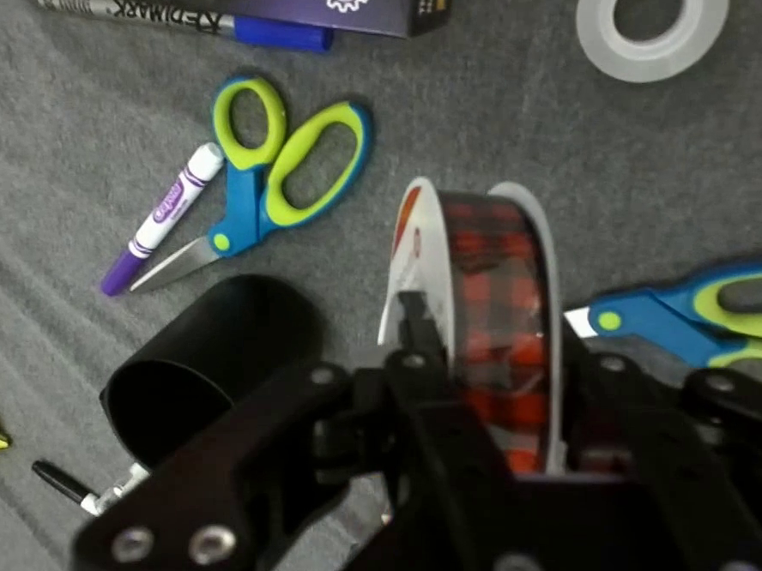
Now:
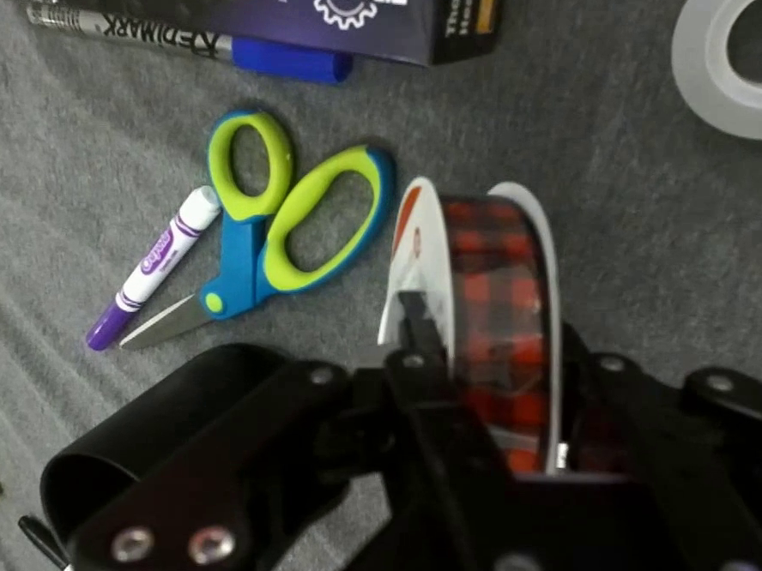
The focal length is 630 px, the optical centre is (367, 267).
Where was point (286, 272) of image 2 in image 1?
[284, 210]
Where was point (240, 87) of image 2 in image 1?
[237, 56]
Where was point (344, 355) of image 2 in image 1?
[335, 276]
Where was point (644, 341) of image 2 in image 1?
[569, 239]
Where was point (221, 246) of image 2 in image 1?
[225, 193]
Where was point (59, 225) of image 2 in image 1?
[67, 187]
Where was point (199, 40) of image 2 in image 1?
[204, 19]
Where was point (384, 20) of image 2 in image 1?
[372, 4]
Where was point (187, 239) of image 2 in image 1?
[195, 189]
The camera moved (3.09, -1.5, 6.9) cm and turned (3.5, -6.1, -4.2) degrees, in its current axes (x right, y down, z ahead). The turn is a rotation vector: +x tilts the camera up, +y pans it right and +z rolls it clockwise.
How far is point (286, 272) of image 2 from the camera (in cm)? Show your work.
In image 1: (284, 210)
Lens distortion: small
Without the rotation = (284, 210) rotated by (-3.5, 6.1, 4.2) degrees = (355, 246)
Disparity in x = 355 − 286 = 69 px
Pixels from centre = 355 − 367 = -12 px
Depth = (focal length × move right − pixels from centre × move ahead) / disparity = (630 × 3.09 − (-12) × 6.9) / 69 = (1946.7 − (-82.8)) / 69 = 2029.5 / 69 = 29.4 cm
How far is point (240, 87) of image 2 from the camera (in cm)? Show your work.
In image 1: (237, 56)
Lens distortion: small
Without the rotation = (237, 56) rotated by (-3.5, 6.1, 4.2) degrees = (321, 95)
Disparity in x = 321 − 240 = 81 px
Pixels from centre = 321 − 367 = -46 px
Depth = (focal length × move right − pixels from centre × move ahead) / disparity = (630 × 3.09 − (-46) × 6.9) / 81 = (1946.7 − (-317.4)) / 81 = 2264.1 / 81 = 28.0 cm
